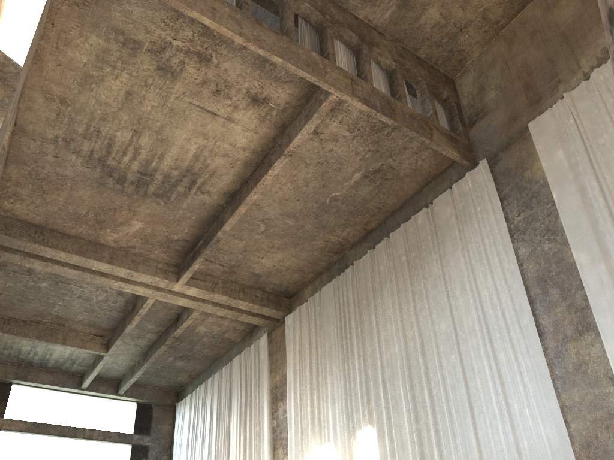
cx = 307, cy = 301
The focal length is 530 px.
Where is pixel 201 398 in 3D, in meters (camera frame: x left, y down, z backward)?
(3.99, 3.69, -19.96)

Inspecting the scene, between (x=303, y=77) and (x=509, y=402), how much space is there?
6410 millimetres

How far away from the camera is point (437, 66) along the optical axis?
11920mm

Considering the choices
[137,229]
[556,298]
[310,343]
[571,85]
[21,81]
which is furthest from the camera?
[310,343]

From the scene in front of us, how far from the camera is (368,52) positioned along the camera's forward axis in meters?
10.4

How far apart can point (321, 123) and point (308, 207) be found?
8.36 ft

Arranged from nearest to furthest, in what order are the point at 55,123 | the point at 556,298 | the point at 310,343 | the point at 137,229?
the point at 556,298 → the point at 55,123 → the point at 137,229 → the point at 310,343

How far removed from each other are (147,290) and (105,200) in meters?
3.19

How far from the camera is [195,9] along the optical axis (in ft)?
25.6

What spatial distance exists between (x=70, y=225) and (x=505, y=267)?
998 centimetres

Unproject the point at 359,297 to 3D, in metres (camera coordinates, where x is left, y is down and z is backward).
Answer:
(-1.29, -0.08, -12.99)

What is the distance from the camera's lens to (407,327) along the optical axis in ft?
36.8

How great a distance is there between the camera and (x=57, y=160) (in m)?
11.0

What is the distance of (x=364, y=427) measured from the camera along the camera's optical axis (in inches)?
454

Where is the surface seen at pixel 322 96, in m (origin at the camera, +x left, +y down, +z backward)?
(-0.27, -3.69, -9.47)

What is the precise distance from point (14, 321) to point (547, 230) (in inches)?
612

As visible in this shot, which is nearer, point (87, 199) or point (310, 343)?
point (87, 199)

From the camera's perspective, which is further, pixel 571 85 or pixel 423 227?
pixel 423 227

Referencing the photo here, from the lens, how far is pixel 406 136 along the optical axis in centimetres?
1080

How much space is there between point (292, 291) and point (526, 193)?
790cm

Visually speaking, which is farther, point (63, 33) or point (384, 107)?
point (384, 107)

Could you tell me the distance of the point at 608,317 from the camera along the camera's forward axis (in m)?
7.62

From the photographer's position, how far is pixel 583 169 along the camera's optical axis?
8.54m
